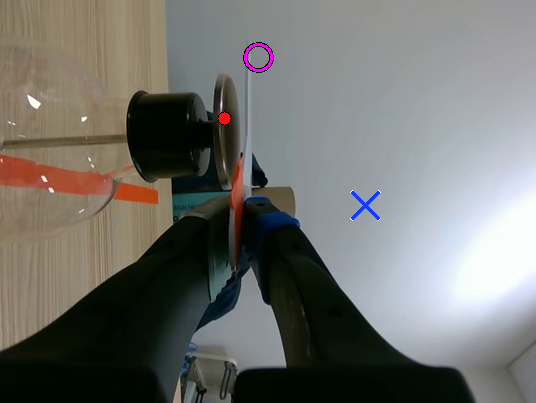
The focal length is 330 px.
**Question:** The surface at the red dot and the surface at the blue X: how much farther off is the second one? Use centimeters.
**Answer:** 116.7 cm

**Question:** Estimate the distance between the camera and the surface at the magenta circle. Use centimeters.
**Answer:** 96.6 cm

